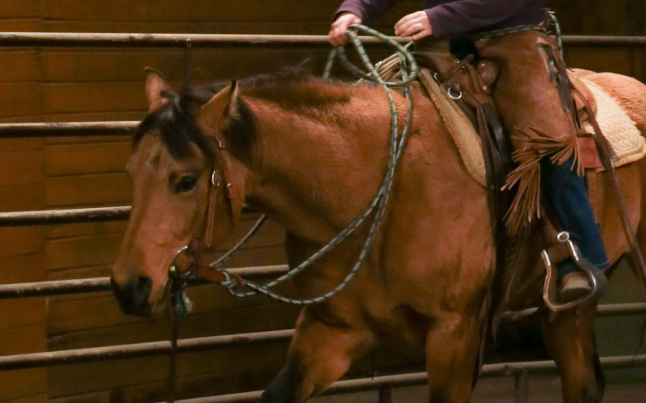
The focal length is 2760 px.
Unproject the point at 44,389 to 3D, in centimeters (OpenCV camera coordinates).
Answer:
(-114, 77, 1126)

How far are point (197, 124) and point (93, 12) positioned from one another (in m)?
5.35

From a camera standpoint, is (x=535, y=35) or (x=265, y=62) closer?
(x=535, y=35)

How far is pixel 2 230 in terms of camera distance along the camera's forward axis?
1077 cm

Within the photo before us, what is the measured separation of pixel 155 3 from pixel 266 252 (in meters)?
1.56

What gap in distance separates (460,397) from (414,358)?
6538mm

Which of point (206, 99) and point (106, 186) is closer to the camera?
point (206, 99)

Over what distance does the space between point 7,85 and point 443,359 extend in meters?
4.16

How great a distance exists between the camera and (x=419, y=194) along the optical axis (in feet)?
23.0

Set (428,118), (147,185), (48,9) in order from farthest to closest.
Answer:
(48,9), (428,118), (147,185)

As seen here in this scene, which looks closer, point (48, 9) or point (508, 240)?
point (508, 240)

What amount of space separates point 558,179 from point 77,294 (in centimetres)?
438

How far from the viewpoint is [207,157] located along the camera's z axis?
618 centimetres

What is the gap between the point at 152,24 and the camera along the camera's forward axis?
39.1 feet

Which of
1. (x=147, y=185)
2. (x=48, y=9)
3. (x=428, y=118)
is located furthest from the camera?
(x=48, y=9)

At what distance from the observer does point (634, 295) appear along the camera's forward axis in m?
13.3

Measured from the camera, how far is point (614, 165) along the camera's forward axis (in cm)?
801

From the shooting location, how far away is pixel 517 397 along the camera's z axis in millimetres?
10525

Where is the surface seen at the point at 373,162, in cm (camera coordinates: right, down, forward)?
(13, -10, 691)

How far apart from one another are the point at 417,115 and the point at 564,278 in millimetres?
636

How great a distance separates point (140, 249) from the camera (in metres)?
6.01

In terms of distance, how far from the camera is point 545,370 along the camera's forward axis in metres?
10.6

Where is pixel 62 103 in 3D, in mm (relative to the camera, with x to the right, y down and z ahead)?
(-1064, -401, 11290)
